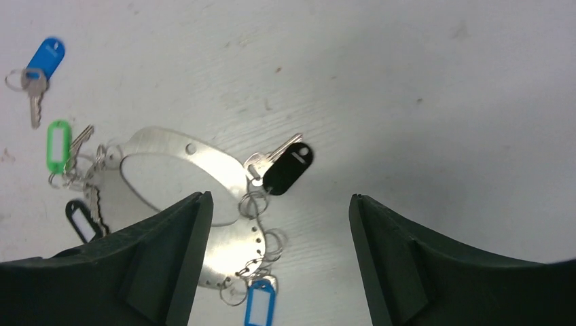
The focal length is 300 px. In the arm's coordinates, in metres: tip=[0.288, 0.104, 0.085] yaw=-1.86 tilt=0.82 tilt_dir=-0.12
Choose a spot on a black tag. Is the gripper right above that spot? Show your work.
Black tag: at (293, 162)
Spot straight below the gripper: (300, 179)
Gap right in the picture: about -0.006 m
Gap up in the picture: about 0.013 m
Picture right, in the arm's axes = (cos(yaw), sin(yaw)) = (cos(-1.86), sin(-1.86)) = (-0.285, -0.958)
Picture up, in the arm's axes = (-sin(yaw), cos(yaw)) = (0.958, -0.285)
Move = gap right * picture right + gap up * picture up = -0.006 * (-0.285, -0.958) + 0.013 * (0.958, -0.285) = (0.014, 0.002) m
Goal = tip + move = (0.288, 0.104) + (0.014, 0.002) = (0.302, 0.106) m
Length of the move = sqrt(0.014^2 + 0.002^2) = 0.014 m
Lined up (within 0.02 m)? 0.014 < 0.02, so yes
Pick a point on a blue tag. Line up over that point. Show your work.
Blue tag: at (261, 290)
Spot straight below the gripper: (300, 179)
Gap right in the picture: about -0.031 m
Gap up in the picture: about -0.091 m
Picture right, in the arm's axes = (cos(yaw), sin(yaw)) = (cos(-1.86), sin(-1.86)) = (-0.285, -0.958)
Picture up, in the arm's axes = (-sin(yaw), cos(yaw)) = (0.958, -0.285)
Move = gap right * picture right + gap up * picture up = -0.031 * (-0.285, -0.958) + (-0.091) * (0.958, -0.285) = (-0.078, 0.056) m
Goal = tip + move = (0.288, 0.104) + (-0.078, 0.056) = (0.210, 0.160) m
Length of the move = sqrt((-0.078)^2 + 0.056^2) = 0.096 m
Already lined up (within 0.02 m)? 0.096 >= 0.02, so no
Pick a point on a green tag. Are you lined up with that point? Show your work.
Green tag: at (58, 128)
Spot straight below the gripper: (300, 179)
Gap right in the picture: about -0.219 m
Gap up in the picture: about 0.042 m
Picture right, in the arm's axes = (cos(yaw), sin(yaw)) = (cos(-1.86), sin(-1.86)) = (-0.285, -0.958)
Picture up, in the arm's axes = (-sin(yaw), cos(yaw)) = (0.958, -0.285)
Move = gap right * picture right + gap up * picture up = -0.219 * (-0.285, -0.958) + 0.042 * (0.958, -0.285) = (0.103, 0.198) m
Goal = tip + move = (0.288, 0.104) + (0.103, 0.198) = (0.391, 0.302) m
Length of the move = sqrt(0.103^2 + 0.198^2) = 0.223 m
Lined up (within 0.02 m)? 0.223 >= 0.02, so no
